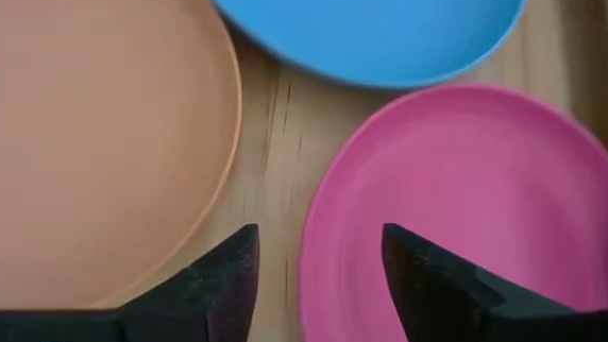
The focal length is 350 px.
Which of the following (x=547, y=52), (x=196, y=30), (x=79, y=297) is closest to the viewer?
(x=79, y=297)

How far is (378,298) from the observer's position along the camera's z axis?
168mm

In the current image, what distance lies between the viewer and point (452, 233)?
0.186m

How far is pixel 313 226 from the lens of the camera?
0.521 ft

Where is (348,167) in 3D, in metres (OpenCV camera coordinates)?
(0.021, -0.002, 0.170)

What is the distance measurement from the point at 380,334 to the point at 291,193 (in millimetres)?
79

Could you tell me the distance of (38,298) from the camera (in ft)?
0.447

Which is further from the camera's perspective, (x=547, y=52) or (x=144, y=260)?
(x=547, y=52)

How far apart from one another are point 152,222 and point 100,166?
0.113ft

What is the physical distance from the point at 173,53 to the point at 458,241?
6.95 inches

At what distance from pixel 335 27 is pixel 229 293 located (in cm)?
16.7

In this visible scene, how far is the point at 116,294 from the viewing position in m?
0.139

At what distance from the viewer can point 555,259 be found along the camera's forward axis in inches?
7.58

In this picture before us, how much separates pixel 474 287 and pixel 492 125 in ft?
0.511

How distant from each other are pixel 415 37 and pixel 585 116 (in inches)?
4.97

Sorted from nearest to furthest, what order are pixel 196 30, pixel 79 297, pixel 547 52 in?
1. pixel 79 297
2. pixel 196 30
3. pixel 547 52

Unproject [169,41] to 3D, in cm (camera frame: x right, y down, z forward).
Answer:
(-6.7, -6.4, 17.0)

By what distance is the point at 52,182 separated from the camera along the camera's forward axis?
146 millimetres

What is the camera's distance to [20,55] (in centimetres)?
15.2

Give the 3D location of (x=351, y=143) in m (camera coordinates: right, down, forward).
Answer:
(0.022, -0.013, 0.165)

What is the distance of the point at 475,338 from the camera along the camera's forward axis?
62mm

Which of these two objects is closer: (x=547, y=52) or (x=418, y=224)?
(x=418, y=224)

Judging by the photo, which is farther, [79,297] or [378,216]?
[378,216]
